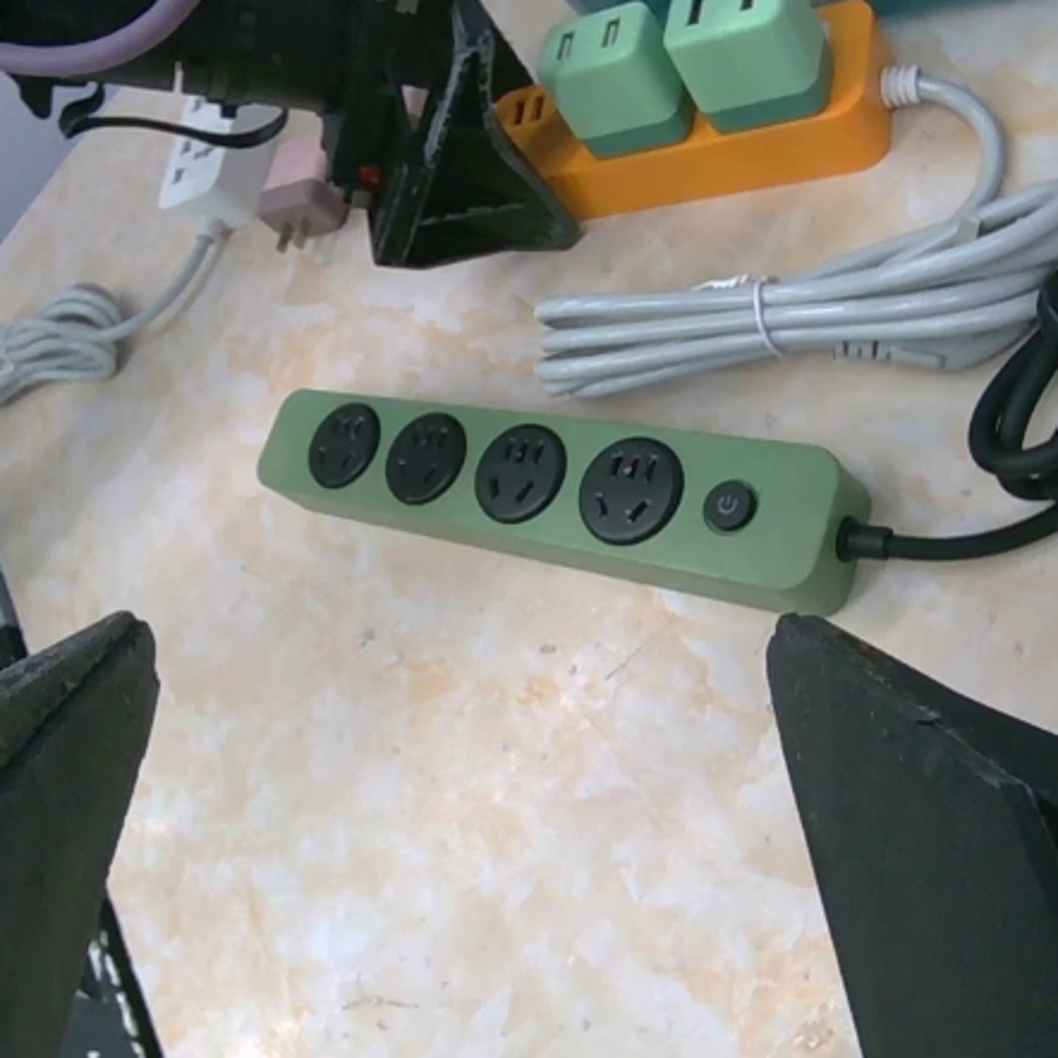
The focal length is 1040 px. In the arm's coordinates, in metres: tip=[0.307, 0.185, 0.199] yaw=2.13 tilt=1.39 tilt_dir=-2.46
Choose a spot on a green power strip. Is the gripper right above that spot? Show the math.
Green power strip: pixel (695, 513)
Where the gripper would land: (831, 828)
Gap right in the image ≈ -0.020 m
Gap up in the image ≈ 0.089 m
Image right, in the arm's axes = (cos(yaw), sin(yaw)) = (cos(2.13), sin(2.13)) = (-0.531, 0.848)
Image up, in the arm's axes = (-sin(yaw), cos(yaw)) = (-0.848, -0.531)
Move = gap right × image right + gap up × image up = -0.020 × (-0.531, 0.848) + 0.089 × (-0.848, -0.531) = (-0.065, -0.064) m
Target = tip + move = (0.307, 0.185) + (-0.065, -0.064) = (0.242, 0.121) m
Length of the move = √((-0.065)² + (-0.064)²) = 0.091 m
Lined up (within 0.02 m)? 0.091 ≥ 0.02, so no
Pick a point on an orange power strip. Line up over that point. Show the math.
Orange power strip: pixel (836, 142)
Where the gripper would land: (831, 828)
Gap right in the image ≈ 0.041 m
Gap up in the image ≈ 0.216 m
Image right, in the arm's axes = (cos(yaw), sin(yaw)) = (cos(2.13), sin(2.13)) = (-0.531, 0.848)
Image up, in the arm's axes = (-sin(yaw), cos(yaw)) = (-0.848, -0.531)
Move = gap right × image right + gap up × image up = 0.041 × (-0.531, 0.848) + 0.216 × (-0.848, -0.531) = (-0.205, -0.080) m
Target = tip + move = (0.307, 0.185) + (-0.205, -0.080) = (0.102, 0.105) m
Length of the move = √((-0.205)² + (-0.080)²) = 0.220 m
Lined up to begin with (within 0.02 m)? 0.220 ≥ 0.02, so no
